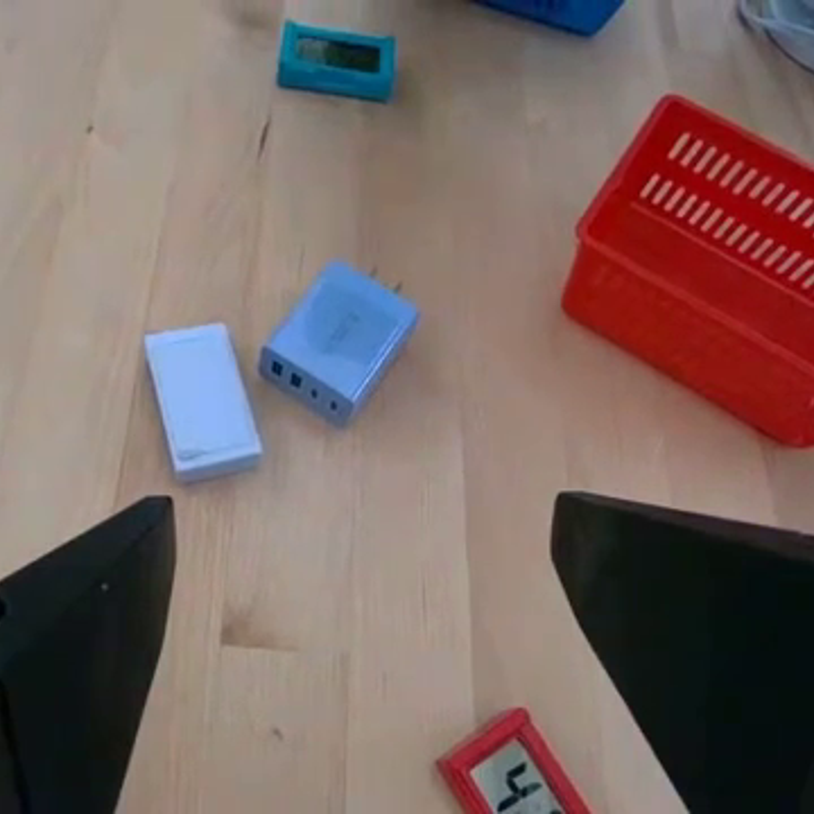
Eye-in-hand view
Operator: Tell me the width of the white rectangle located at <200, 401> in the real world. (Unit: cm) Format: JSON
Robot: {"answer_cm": 3.5}
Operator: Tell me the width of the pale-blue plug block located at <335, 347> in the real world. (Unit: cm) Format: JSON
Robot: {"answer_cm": 4.4}
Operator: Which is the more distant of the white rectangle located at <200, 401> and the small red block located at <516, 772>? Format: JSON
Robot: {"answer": "white rectangle"}
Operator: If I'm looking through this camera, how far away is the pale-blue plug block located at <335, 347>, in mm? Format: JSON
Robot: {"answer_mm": 299}
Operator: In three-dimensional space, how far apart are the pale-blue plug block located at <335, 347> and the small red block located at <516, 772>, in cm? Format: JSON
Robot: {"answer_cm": 16.9}
